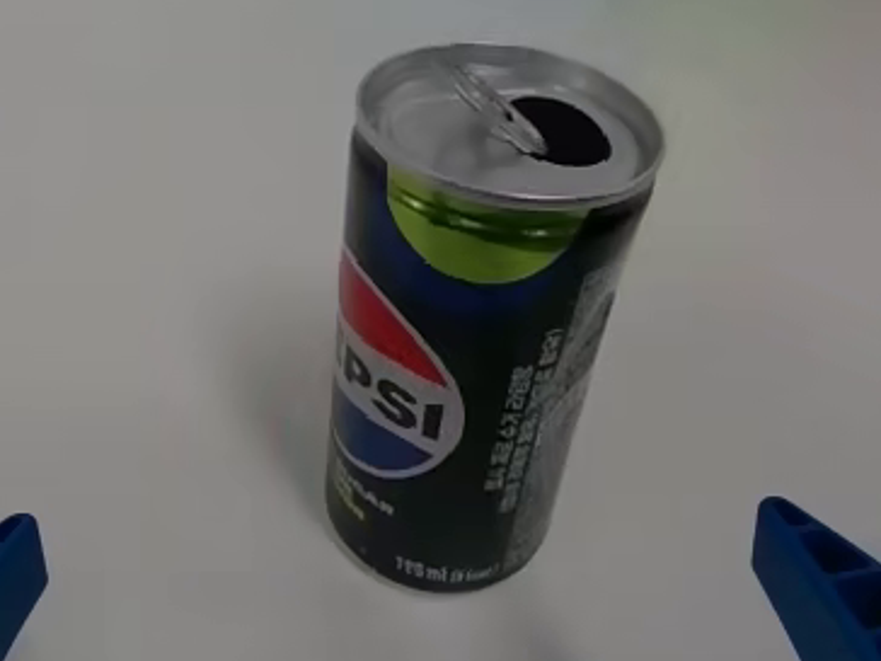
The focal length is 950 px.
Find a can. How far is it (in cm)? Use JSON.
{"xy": [480, 323], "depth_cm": 15.3}
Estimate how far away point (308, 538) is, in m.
0.204
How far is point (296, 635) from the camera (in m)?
0.186
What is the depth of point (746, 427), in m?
0.238
